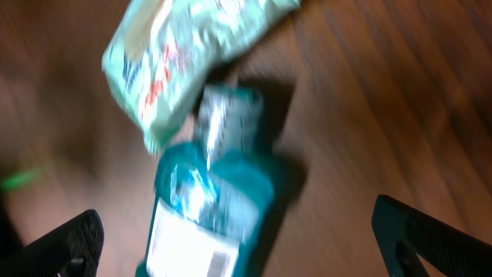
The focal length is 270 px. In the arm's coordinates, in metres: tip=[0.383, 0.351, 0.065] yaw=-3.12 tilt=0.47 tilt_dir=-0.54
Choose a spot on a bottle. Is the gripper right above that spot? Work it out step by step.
Bottle: at (213, 183)
Where the gripper would land: (266, 178)
Gap right in the image ≈ -0.025 m
Gap up in the image ≈ -0.002 m
Image right, in the arm's axes = (cos(yaw), sin(yaw)) = (cos(-3.12), sin(-3.12)) = (-1.000, -0.022)
Image up, in the arm's axes = (-sin(yaw), cos(yaw)) = (0.022, -1.000)
Move = gap right · image right + gap up · image up = -0.025 · (-1.000, -0.022) + (-0.002) · (0.022, -1.000) = (0.025, 0.003) m
Target = tip + move = (0.383, 0.351) + (0.025, 0.003) = (0.408, 0.354) m
Length of the move = √(0.025² + 0.003²) = 0.025 m
Lined up (within 0.02 m)? 0.025 ≥ 0.02, so no
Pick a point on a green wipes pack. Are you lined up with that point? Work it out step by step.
Green wipes pack: at (194, 22)
Where the gripper would land: (266, 178)
Gap right in the image ≈ -0.034 m
Gap up in the image ≈ 0.078 m
Image right, in the arm's axes = (cos(yaw), sin(yaw)) = (cos(-3.12), sin(-3.12)) = (-1.000, -0.022)
Image up, in the arm's axes = (-sin(yaw), cos(yaw)) = (0.022, -1.000)
Move = gap right · image right + gap up · image up = -0.034 · (-1.000, -0.022) + 0.078 · (0.022, -1.000) = (0.036, -0.077) m
Target = tip + move = (0.383, 0.351) + (0.036, -0.077) = (0.419, 0.274) m
Length of the move = √(0.036² + (-0.077)²) = 0.085 m
Lined up (within 0.02 m)? 0.085 ≥ 0.02, so no
